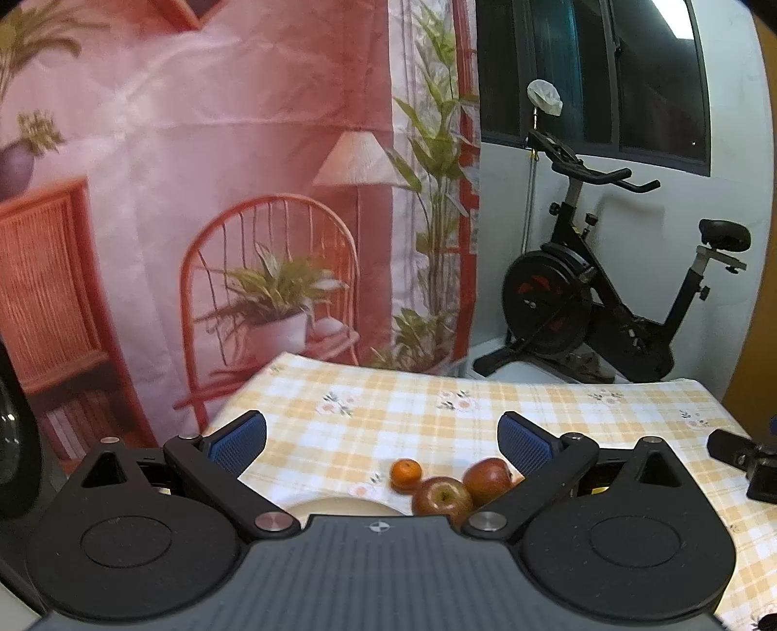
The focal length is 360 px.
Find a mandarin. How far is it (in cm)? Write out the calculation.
Pixel: (406, 474)
Edges: (389, 475), (422, 477)
Span in pixels = √((422 - 389)² + (477 - 475)²) = 33 px
True span ≈ 3.8 cm
Depth = focal length · true span / span in pixels = 360 · 3.8 / 33 = 41.5 cm
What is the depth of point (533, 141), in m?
1.206
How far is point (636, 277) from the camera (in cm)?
125.7
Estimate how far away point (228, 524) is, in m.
0.056
